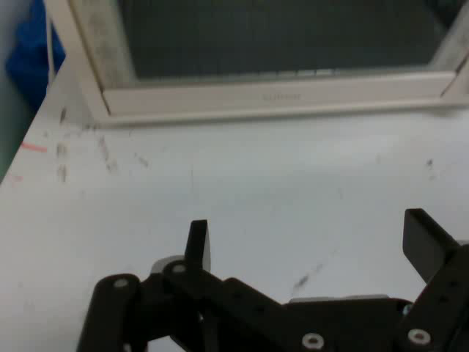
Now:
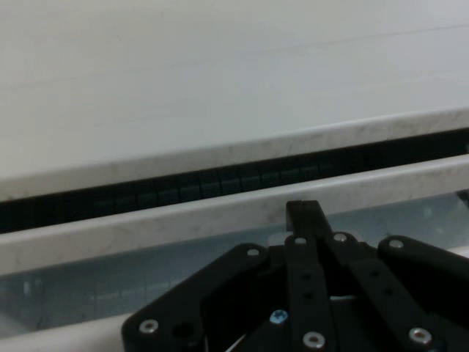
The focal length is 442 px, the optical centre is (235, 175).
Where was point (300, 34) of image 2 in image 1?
out of view
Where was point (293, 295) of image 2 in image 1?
on the gripper
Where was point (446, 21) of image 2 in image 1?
out of view
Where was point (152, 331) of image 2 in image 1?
on the gripper
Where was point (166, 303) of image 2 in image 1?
on the gripper
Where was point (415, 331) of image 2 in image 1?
on the gripper
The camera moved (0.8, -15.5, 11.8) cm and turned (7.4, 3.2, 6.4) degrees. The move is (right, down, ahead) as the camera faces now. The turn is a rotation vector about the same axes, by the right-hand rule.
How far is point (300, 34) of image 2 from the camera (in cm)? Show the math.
Same point in image 1: out of view, so can't triangulate
Depth ≈ 23.8 cm
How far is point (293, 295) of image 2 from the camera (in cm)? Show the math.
Same point in image 1: it moves with the camera, so can't triangulate
Depth ≈ 11.1 cm
